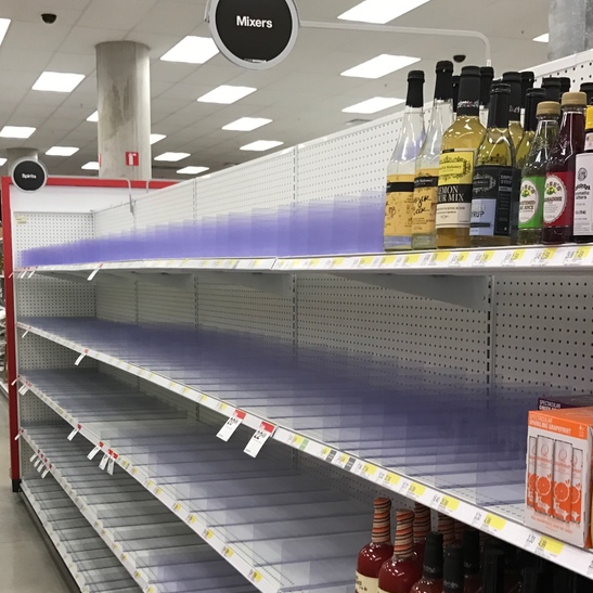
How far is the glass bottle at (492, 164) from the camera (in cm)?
133.2
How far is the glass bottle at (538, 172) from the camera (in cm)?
122.8
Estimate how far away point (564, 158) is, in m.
1.167
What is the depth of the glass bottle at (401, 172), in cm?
157.3
